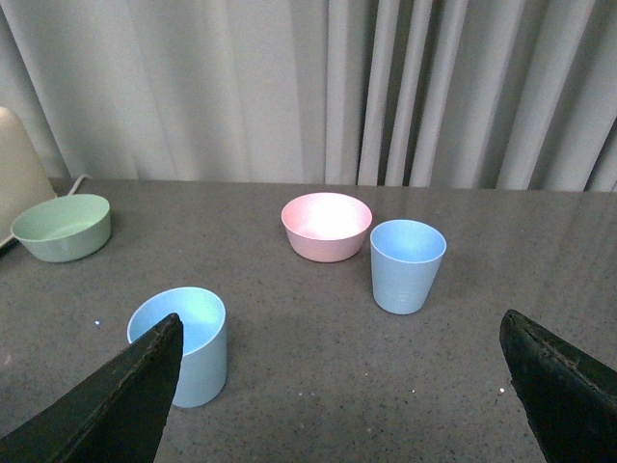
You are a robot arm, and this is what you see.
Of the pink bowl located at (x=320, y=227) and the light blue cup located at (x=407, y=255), the light blue cup is taller.
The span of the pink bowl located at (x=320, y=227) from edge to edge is 11.0 cm.
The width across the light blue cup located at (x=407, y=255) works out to 6.6 cm.
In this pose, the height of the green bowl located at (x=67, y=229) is 4.1 cm.
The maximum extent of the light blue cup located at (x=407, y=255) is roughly 10.3 cm.
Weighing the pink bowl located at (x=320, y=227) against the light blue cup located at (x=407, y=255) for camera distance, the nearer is the light blue cup.
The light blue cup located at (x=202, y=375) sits 31.1 cm from the camera.
